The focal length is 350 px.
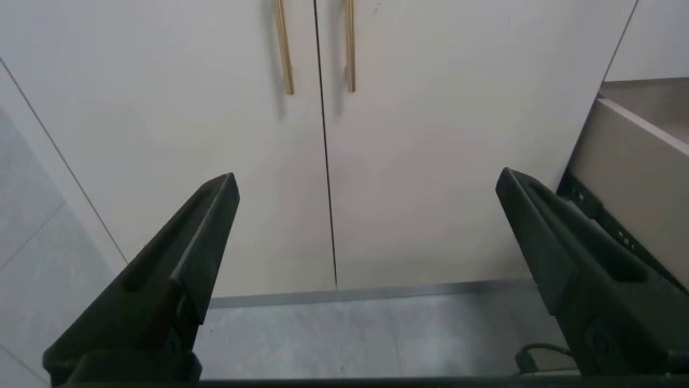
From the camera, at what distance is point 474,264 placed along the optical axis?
78.5 centimetres

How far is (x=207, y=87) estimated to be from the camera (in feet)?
1.569

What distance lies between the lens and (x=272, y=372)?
774mm

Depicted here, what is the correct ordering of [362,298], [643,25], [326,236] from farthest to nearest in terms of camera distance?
[362,298] > [326,236] > [643,25]

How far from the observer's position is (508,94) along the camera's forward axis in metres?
0.520

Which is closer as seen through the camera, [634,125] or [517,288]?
[634,125]

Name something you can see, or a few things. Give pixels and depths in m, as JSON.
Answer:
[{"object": "cabinet doors", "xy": [431, 140], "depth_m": 0.562}]

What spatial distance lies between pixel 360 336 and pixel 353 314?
0.205 ft

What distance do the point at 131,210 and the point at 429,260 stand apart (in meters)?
0.588

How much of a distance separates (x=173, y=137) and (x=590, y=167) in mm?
669

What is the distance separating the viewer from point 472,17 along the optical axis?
448mm

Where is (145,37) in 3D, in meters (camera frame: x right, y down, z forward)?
(-0.248, -0.202, 0.431)

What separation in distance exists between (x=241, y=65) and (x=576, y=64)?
476mm

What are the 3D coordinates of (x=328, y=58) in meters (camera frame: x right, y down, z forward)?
(-0.020, -0.189, 0.468)

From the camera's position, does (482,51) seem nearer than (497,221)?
Yes

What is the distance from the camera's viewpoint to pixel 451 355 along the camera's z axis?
2.595 feet

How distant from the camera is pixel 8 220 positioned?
46.8 cm

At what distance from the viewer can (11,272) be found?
469mm
